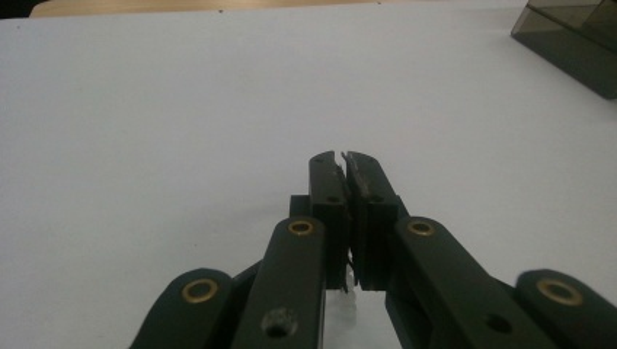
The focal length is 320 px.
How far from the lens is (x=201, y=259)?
0.157m

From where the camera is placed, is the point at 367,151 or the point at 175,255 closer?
the point at 175,255

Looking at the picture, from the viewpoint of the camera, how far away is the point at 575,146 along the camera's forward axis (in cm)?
24.6

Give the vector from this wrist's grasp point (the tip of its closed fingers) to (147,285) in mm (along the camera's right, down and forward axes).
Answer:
(-85, 50, 35)

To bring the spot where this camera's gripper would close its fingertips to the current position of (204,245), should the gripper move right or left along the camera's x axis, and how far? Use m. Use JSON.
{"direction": "left", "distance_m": 0.064}

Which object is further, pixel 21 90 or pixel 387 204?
pixel 21 90

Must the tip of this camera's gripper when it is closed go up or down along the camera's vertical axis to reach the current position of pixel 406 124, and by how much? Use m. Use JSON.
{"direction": "up", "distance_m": 0.041}

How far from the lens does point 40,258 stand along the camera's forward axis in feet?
0.497

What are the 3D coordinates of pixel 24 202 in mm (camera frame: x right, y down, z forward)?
(-155, 15, 171)

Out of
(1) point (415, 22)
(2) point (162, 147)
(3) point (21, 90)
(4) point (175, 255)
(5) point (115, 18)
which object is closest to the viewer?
(4) point (175, 255)

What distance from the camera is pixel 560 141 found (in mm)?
248

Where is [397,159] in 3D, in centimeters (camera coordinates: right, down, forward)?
(6.2, -1.1, 21.8)

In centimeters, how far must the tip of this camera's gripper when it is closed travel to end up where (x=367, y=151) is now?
11.4

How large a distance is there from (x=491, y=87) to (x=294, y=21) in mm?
219

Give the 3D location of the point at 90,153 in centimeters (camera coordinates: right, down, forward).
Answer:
(-13.8, -1.4, 19.9)

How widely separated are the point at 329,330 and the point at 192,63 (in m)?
0.246

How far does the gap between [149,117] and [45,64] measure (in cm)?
11.8

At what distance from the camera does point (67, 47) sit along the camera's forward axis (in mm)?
280

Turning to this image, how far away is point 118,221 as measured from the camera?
0.168 m

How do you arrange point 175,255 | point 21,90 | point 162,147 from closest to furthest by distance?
1. point 175,255
2. point 162,147
3. point 21,90

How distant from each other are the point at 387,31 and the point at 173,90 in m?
0.246

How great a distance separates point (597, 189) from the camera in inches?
8.45

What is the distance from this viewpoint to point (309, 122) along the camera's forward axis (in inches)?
9.29

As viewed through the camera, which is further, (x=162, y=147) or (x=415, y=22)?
(x=415, y=22)

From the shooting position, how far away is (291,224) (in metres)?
0.076

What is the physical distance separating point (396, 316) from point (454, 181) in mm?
155

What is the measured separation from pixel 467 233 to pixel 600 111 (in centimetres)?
22.0
